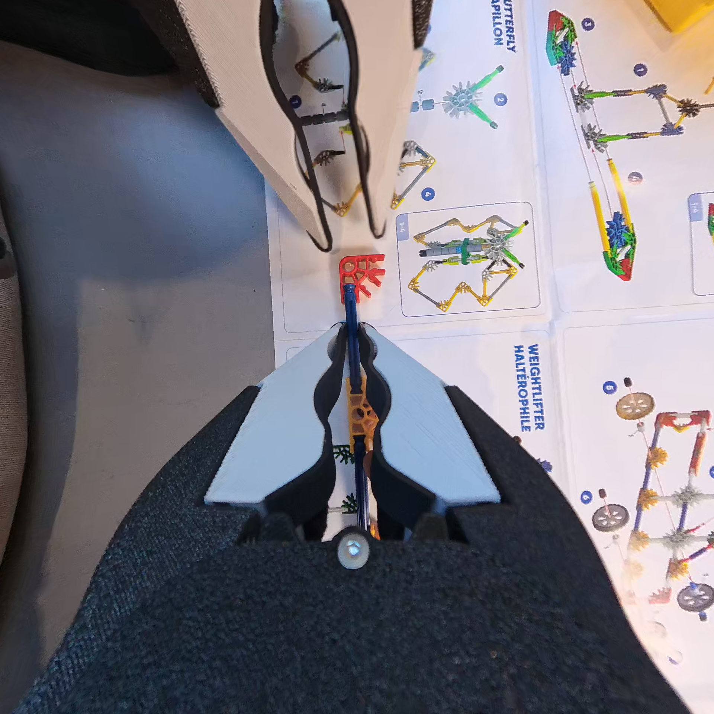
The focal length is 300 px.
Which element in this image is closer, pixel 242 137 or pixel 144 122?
pixel 242 137

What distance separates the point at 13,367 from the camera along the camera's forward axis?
15.2 centimetres

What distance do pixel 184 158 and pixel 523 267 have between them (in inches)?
7.50

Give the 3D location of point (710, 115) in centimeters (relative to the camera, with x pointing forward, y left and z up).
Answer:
(15.2, -17.9, 12.2)

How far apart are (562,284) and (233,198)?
0.589 feet

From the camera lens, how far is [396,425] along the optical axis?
0.08m

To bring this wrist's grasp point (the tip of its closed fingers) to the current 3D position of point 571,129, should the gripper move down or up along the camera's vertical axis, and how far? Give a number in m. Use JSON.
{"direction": "up", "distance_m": 0.103}

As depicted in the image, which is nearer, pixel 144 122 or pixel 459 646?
pixel 459 646

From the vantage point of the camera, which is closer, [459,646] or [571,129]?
[459,646]

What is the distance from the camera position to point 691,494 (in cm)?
14.9

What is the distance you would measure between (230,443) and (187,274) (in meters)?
0.12

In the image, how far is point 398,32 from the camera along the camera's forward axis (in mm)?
92

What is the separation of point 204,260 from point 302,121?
92 mm

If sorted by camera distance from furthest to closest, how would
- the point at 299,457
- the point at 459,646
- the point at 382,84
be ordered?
the point at 382,84 → the point at 299,457 → the point at 459,646

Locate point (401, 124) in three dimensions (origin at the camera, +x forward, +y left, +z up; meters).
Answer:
(0.110, -0.016, 0.085)

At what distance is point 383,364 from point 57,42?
0.24 metres

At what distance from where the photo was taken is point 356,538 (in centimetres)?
5.7

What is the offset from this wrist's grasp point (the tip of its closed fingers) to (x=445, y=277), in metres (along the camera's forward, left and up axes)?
(0.004, -0.046, 0.027)

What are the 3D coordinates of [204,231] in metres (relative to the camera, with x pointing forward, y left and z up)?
(0.162, 0.083, 0.068)

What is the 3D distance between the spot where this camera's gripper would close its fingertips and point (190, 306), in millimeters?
91

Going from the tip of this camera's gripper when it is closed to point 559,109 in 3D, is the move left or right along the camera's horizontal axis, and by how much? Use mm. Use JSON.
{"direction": "right", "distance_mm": 105}

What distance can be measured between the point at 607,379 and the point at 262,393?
6.60 inches

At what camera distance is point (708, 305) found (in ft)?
0.49

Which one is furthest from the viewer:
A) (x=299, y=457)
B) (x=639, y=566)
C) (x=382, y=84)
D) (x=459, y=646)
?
(x=639, y=566)

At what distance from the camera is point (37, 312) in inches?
6.45

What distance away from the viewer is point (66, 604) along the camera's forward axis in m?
0.16

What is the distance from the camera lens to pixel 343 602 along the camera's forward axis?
46mm
